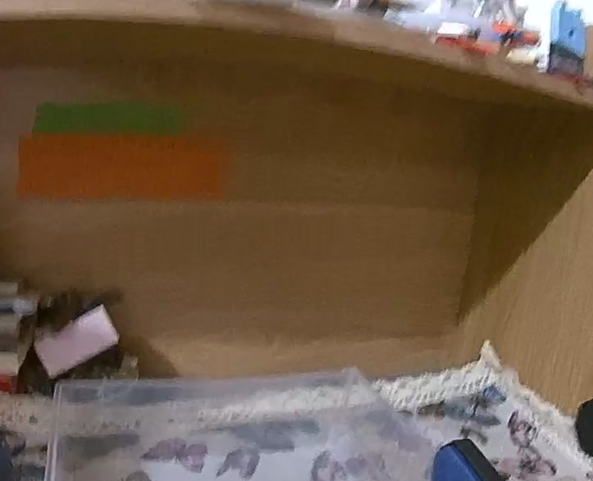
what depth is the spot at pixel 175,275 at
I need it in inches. 19.5 in
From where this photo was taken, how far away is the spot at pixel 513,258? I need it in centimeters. 54.3 cm
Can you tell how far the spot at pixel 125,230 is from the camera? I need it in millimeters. 467 mm
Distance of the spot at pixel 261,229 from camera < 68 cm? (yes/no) yes
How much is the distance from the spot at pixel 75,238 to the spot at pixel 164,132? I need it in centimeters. 13.2 cm
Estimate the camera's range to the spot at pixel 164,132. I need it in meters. 0.461 m
